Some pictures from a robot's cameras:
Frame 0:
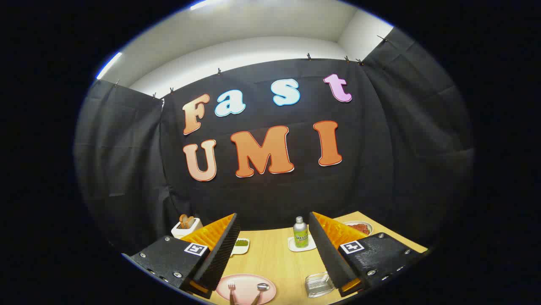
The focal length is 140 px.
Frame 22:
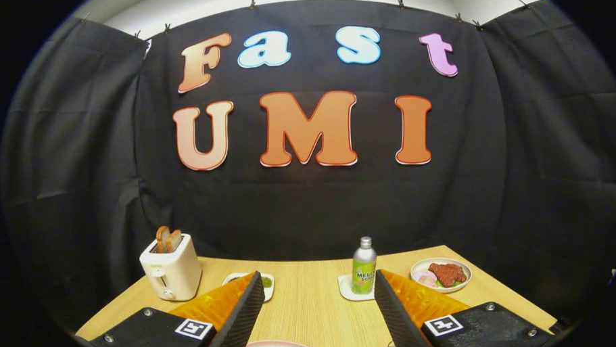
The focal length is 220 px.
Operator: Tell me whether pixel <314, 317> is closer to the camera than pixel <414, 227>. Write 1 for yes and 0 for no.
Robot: 1
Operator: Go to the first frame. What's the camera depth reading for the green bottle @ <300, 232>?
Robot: 45.1 cm from the camera.
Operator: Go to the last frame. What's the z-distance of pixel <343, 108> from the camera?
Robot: About 74.8 cm.
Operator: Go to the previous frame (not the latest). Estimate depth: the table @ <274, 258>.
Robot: 41.8 cm, roughly.
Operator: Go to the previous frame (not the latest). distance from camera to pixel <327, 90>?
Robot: Approximately 76.6 cm.
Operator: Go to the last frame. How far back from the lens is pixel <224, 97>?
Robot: About 77.5 cm.
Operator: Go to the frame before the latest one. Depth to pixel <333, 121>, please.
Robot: I'd say 75.9 cm.
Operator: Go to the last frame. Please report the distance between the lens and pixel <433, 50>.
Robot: It's roughly 71.0 cm from the lens.
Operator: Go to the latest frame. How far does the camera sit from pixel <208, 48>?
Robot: About 76.8 cm from the camera.
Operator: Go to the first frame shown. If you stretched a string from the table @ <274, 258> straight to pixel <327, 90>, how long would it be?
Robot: Looks like 109.4 cm.
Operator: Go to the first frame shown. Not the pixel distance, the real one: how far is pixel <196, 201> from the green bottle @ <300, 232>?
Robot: The distance is about 74.1 cm.
